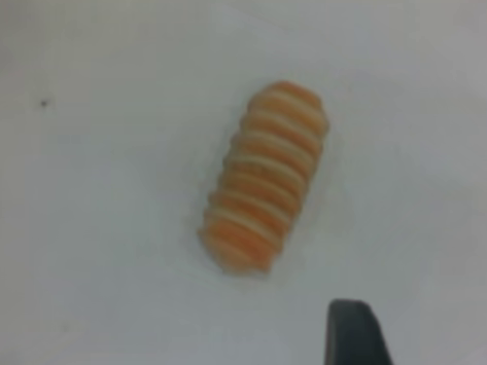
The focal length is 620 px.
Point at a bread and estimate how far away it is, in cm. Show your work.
Pixel: (271, 162)
Edges: (224, 162), (305, 194)
Size in the image = √((305 − 224)² + (194 − 162)²) = 87 px
Real size ≈ 6.0 cm
Depth = focal length × real size ÷ size in the image = 620 × 6.0 ÷ 87 = 42.8 cm
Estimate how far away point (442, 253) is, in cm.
45.0
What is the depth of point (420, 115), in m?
0.50
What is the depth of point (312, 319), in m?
0.43
